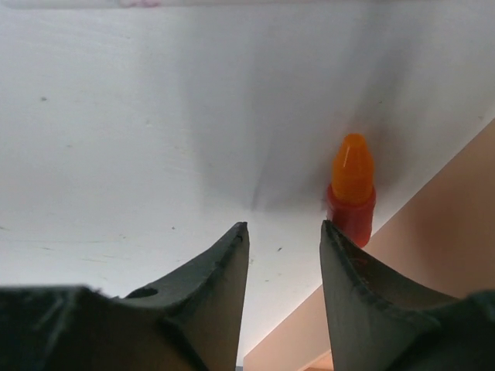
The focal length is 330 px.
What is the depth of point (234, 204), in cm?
16.0
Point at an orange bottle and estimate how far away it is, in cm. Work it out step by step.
Position in the image: (350, 189)
Endpoints: (327, 190), (374, 190)
Span in pixels = 374 - 327 = 47 px
True span ~ 2.0 cm
Distance = focal length * true span / span in pixels = 330 * 2.0 / 47 = 14.0 cm
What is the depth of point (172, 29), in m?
0.100
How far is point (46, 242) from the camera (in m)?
0.175
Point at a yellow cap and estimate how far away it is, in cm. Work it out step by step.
Position in the image: (353, 166)
Endpoints: (333, 168), (373, 170)
Span in pixels = sqrt((373 - 333)**2 + (170 - 168)**2) = 40 px
True span ~ 1.6 cm
Distance = focal length * true span / span in pixels = 330 * 1.6 / 40 = 13.2 cm
